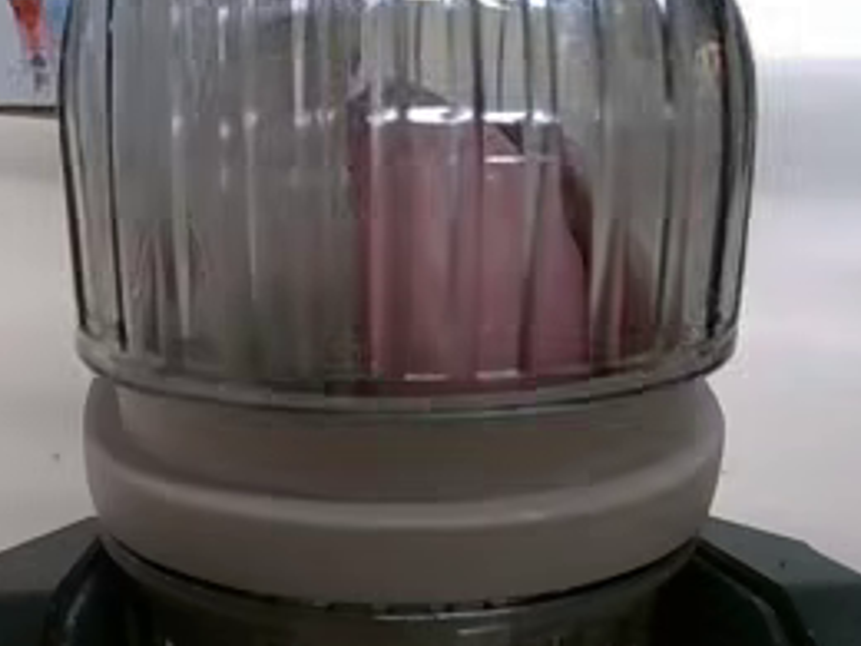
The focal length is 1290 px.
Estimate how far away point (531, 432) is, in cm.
7.3
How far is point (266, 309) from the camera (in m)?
0.073
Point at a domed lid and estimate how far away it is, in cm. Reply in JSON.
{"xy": [342, 236], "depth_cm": 7.1}
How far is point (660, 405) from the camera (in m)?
0.077
